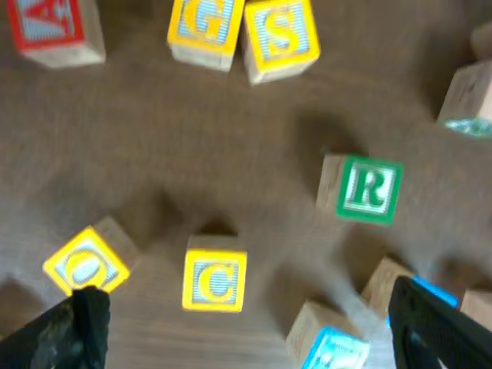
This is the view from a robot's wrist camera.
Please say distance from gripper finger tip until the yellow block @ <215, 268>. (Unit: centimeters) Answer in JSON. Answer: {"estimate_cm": 6.8}
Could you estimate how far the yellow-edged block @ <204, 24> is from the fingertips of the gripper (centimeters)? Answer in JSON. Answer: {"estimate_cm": 12.0}
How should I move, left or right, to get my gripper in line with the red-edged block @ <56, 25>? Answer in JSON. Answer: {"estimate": "left"}
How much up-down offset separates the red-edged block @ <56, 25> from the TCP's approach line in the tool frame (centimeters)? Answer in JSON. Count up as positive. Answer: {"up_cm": 7.1}
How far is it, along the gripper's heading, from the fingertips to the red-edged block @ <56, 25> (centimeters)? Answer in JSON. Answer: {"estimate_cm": 9.1}
